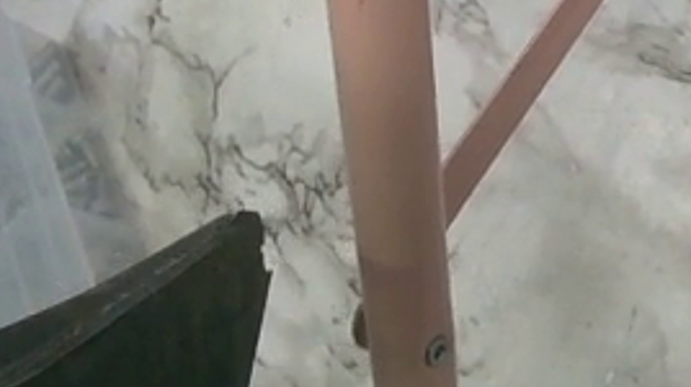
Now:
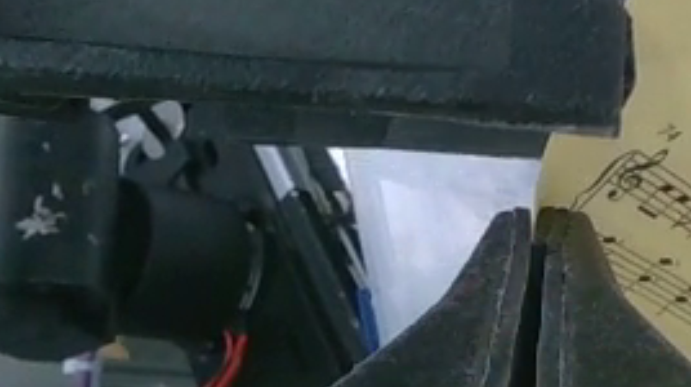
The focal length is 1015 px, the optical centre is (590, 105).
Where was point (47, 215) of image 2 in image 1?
out of view
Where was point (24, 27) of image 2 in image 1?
out of view
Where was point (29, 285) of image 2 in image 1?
out of view
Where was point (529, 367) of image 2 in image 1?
on the gripper
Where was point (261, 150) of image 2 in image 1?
out of view
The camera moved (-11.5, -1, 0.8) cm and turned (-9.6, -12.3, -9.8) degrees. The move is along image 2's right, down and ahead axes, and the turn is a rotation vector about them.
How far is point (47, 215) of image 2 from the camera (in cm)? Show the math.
In image 1: out of view, so can't triangulate
Depth by eye ≈ 33.0 cm
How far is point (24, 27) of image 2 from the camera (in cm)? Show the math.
In image 1: out of view, so can't triangulate
Depth by eye ≈ 10.1 cm
